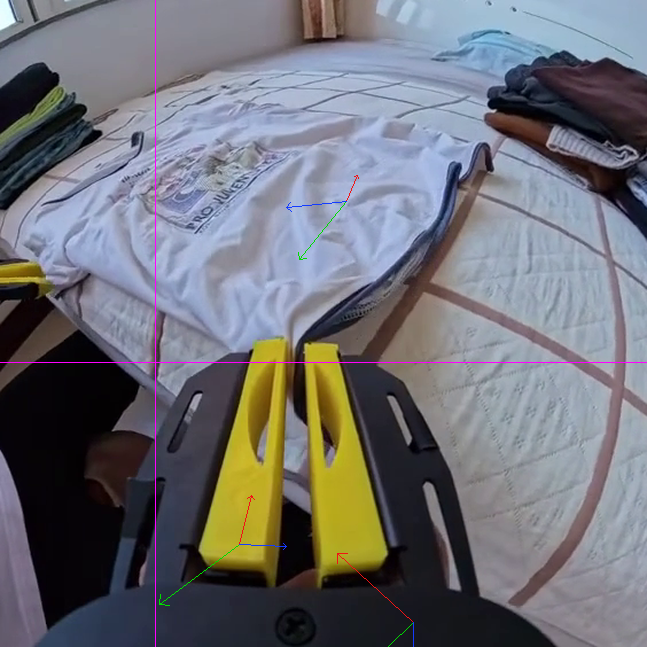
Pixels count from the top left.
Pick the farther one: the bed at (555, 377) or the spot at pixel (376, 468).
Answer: the bed at (555, 377)
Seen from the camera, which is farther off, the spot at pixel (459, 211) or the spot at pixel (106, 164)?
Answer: the spot at pixel (106, 164)
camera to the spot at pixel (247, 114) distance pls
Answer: 0.582 m
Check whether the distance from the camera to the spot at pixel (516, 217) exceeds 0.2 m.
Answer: yes
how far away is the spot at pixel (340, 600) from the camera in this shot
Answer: 0.041 m
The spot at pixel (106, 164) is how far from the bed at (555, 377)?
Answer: 0.767 m
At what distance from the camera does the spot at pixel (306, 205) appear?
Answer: 0.342 m
